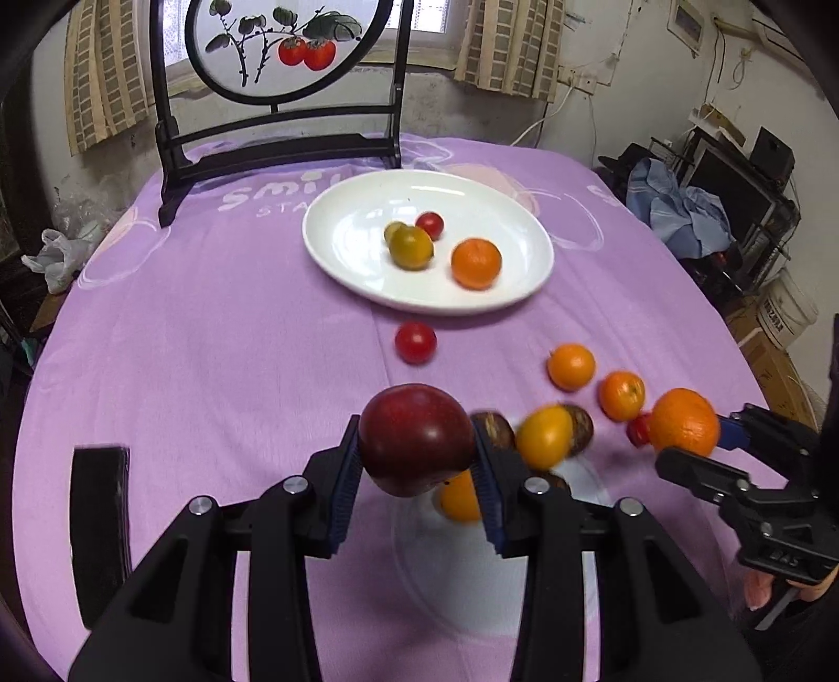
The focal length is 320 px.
If you number the objects in this photo along a horizontal line so that the small yellow fruit at pixel (x=546, y=434) gets a smaller number than the red cherry tomato at pixel (x=415, y=337), do you start counting from the left or right?
A) right
B) left
A) right
For someone standing across from the camera and looking straight back at it, is the small yellow fruit at pixel (x=546, y=434) to the left or right of the red cherry tomato at pixel (x=415, y=337)?
A) right
B) left
B) left
